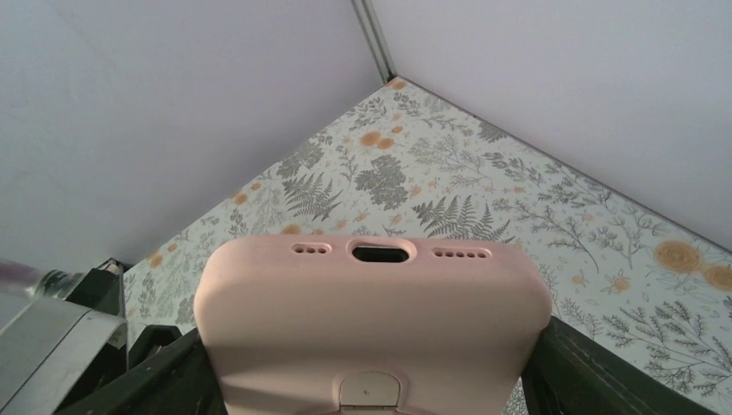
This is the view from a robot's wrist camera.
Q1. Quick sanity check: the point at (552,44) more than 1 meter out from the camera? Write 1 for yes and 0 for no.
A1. 0

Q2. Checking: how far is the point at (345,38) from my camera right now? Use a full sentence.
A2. In this image, the depth of the point at (345,38) is roughly 0.771 meters.

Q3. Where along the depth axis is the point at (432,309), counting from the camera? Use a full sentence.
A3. The point at (432,309) has a depth from the camera of 0.078 meters.

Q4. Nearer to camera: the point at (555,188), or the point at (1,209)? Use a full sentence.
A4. The nearer to the camera, of the point at (555,188) and the point at (1,209), is the point at (555,188).

